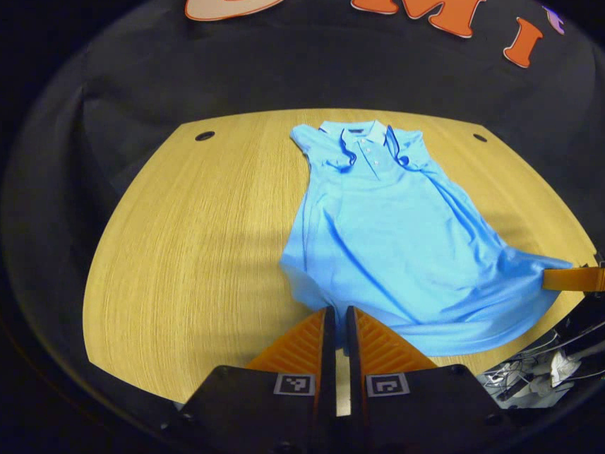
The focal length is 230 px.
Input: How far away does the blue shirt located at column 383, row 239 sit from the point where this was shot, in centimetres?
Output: approximately 29.4 cm
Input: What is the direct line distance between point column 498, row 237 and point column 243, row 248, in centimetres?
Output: approximately 39.9 cm
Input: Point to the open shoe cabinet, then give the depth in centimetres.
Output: I can't tell, because I don't see any open shoe cabinet.
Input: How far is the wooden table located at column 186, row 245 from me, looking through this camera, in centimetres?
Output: approximately 31.5 cm
